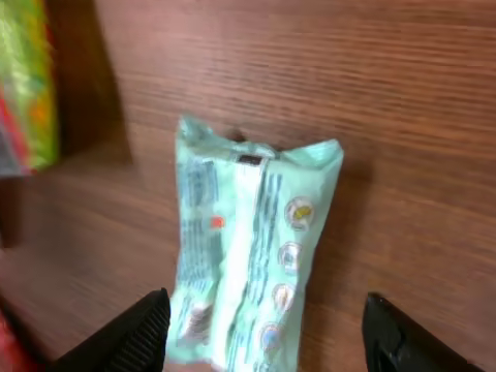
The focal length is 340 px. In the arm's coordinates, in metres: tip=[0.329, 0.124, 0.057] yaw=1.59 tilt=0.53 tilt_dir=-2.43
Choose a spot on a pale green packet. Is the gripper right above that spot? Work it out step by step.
Pale green packet: pixel (255, 190)
Spot straight below the gripper: (303, 268)
Gap right in the image ≈ -0.018 m
Gap up in the image ≈ 0.031 m
Image right, in the arm's axes = (cos(yaw), sin(yaw)) = (cos(1.59), sin(1.59)) = (-0.019, 1.000)
Image up, in the arm's axes = (-sin(yaw), cos(yaw)) = (-1.000, -0.019)
Move = gap right × image right + gap up × image up = -0.018 × (-0.019, 1.000) + 0.031 × (-1.000, -0.019) = (-0.031, -0.019) m
Target = tip + move = (0.329, 0.124) + (-0.031, -0.019) = (0.298, 0.105) m
Length of the move = √((-0.031)² + (-0.019)²) = 0.036 m
Lined up (within 0.02 m)? 0.036 ≥ 0.02, so no
